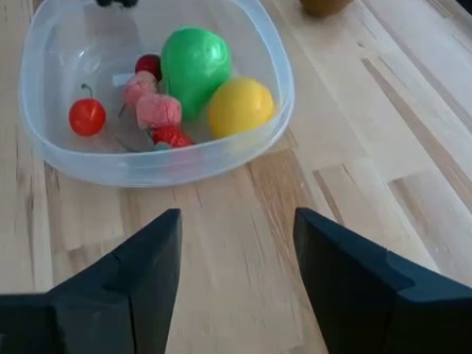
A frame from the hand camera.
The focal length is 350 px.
To reach the red cherry near column 150, row 61, the hand has to go left.
In the tool frame, the up-or-down offset from the tool line to the yellow lemon near column 241, row 103 is 0.6 inches up.
Counting only the direction the gripper points, the yellow lemon near column 241, row 103 is ahead of the jaw tips by 4.7 inches.
For the fingertips to be even with the red cherry near column 150, row 61, the arm must advance 6.4 inches.
